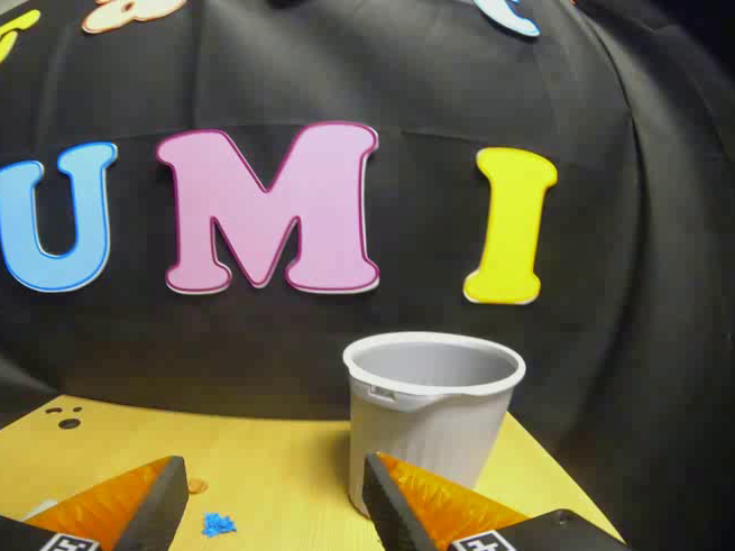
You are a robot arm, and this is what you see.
Question: Please report the distance between the lens and the spot at pixel [446, 495].
Answer: Its depth is about 10.2 cm.

Question: Please report the distance between the lens and the tabletop located at [273, 442].
Answer: Its depth is about 59.1 cm.

Question: Please report the distance between the lens and the spot at pixel [433, 376].
Answer: Its depth is about 53.8 cm.

Question: Please report the distance between the lens and the spot at pixel [89, 218].
Answer: Its depth is about 51.9 cm.

Question: Please report the distance between the lens and the spot at pixel [351, 60].
Answer: Its depth is about 55.5 cm.

Question: Please report the distance between the lens and the spot at pixel [414, 218].
Answer: Its depth is about 62.4 cm.

